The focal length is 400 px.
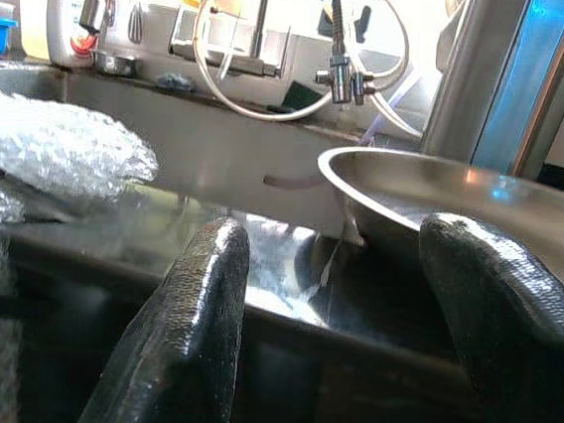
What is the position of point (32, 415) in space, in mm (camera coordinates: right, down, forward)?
(-108, 88, 174)

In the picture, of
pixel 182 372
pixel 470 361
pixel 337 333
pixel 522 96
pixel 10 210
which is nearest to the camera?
pixel 182 372

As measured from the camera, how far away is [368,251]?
0.202 metres

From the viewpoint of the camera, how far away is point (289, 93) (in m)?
0.643

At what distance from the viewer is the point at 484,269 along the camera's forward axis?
0.231 ft

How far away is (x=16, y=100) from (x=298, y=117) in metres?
0.432

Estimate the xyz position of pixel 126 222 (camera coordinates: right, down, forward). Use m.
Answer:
(-0.071, 0.005, 0.180)

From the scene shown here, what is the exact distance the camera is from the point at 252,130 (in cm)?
62.6

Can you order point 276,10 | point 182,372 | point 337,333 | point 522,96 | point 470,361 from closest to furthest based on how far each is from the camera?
1. point 182,372
2. point 470,361
3. point 337,333
4. point 522,96
5. point 276,10

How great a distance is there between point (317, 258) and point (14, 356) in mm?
134

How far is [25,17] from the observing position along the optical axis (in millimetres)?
684

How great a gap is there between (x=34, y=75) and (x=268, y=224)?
0.600 metres

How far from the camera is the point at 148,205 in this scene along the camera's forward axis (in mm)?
201

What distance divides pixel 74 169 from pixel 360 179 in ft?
0.554

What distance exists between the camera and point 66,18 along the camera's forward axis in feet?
2.081

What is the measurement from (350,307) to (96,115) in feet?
0.520

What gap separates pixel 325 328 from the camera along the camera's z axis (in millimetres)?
140

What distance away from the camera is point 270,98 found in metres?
0.658

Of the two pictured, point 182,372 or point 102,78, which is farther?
point 102,78

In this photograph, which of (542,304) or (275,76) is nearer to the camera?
(542,304)

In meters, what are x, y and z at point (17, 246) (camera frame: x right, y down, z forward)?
(-0.102, 0.013, 0.153)

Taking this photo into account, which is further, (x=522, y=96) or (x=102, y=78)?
(x=102, y=78)
